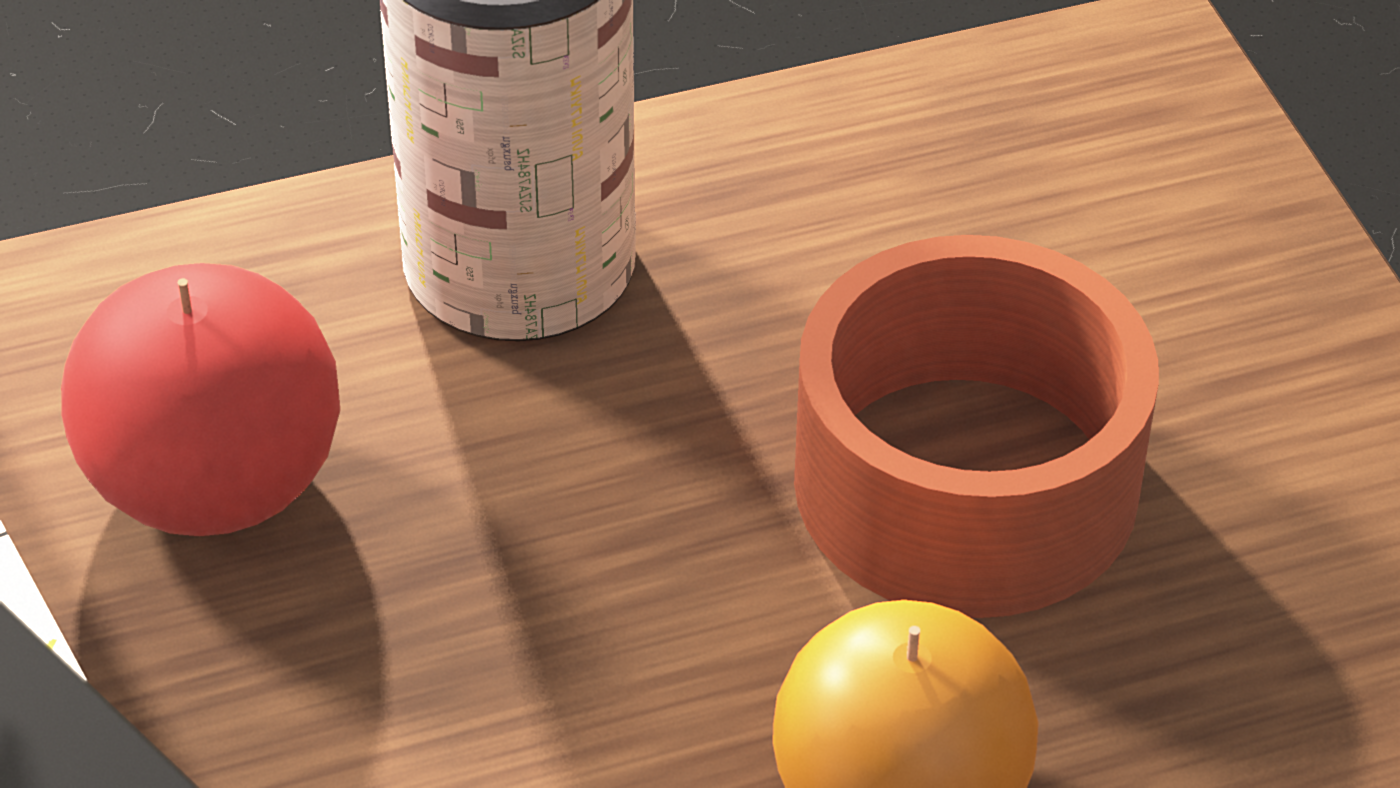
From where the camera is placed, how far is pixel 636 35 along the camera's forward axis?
2.016 metres

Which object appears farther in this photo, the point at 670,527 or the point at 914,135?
the point at 914,135

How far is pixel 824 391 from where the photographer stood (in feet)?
2.637

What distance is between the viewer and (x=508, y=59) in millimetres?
800

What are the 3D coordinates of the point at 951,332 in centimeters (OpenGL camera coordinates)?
(6.8, 1.7, -85.8)

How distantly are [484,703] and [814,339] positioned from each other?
126 millimetres

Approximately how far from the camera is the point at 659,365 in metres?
0.875

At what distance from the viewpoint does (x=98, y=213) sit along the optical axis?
6.240ft

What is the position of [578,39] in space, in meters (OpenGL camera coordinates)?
(-0.031, 0.090, -0.803)

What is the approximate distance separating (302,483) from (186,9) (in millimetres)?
1267

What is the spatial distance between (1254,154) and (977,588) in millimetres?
199

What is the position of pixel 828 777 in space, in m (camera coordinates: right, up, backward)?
(0.030, -0.089, -0.731)

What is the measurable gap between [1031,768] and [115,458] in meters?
0.241

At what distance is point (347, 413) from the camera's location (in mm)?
862

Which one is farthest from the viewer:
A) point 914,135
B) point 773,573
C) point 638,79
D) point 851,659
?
point 638,79

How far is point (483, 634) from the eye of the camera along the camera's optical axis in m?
0.811

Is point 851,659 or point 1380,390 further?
point 1380,390

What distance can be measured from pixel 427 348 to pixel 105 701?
36.3 centimetres

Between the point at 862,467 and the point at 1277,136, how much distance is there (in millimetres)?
221

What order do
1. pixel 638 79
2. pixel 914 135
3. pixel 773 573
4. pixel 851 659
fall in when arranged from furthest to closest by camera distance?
pixel 638 79 > pixel 914 135 > pixel 773 573 > pixel 851 659

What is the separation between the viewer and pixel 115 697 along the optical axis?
0.796 metres

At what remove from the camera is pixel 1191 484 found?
847mm
